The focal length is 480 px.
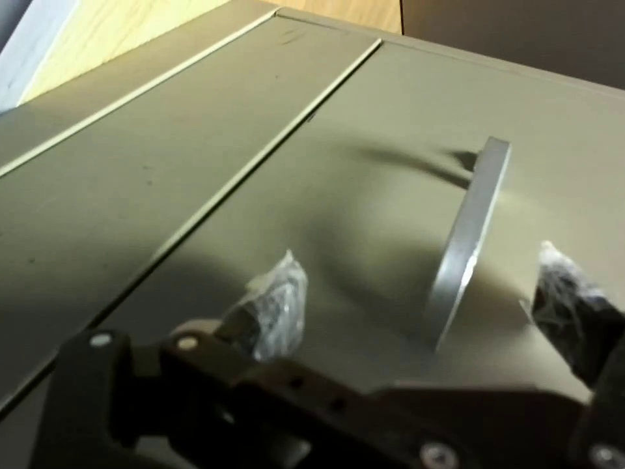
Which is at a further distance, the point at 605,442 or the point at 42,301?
the point at 42,301

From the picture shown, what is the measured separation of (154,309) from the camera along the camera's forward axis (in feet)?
0.562

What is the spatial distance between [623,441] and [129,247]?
0.170 metres

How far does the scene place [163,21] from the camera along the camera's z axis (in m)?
0.330

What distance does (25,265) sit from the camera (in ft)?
0.594

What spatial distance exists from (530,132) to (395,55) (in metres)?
0.110

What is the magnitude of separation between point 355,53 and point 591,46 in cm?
59.1

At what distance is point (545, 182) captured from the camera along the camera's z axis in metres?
0.233

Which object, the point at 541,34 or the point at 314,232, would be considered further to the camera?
the point at 541,34

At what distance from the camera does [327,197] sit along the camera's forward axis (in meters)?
0.219

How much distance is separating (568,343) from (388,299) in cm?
6.3

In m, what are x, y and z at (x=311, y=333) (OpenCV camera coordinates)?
(0.000, 0.035, 0.167)

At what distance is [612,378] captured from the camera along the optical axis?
3.56 inches

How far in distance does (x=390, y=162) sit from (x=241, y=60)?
13.6 centimetres

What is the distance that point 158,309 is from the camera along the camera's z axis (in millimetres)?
171

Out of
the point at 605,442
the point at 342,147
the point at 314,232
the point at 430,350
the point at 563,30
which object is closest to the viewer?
the point at 605,442

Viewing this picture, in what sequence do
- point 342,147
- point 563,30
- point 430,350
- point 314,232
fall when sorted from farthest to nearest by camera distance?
1. point 563,30
2. point 342,147
3. point 314,232
4. point 430,350

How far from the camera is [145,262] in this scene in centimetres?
18.5

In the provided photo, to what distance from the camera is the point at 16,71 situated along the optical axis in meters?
0.256

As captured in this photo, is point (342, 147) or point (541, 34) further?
point (541, 34)

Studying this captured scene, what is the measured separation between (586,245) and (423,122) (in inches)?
4.20

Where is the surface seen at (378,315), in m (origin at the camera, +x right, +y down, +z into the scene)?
(0.024, 0.029, 0.174)

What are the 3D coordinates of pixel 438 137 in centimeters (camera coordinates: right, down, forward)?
(6.8, -5.2, 25.7)
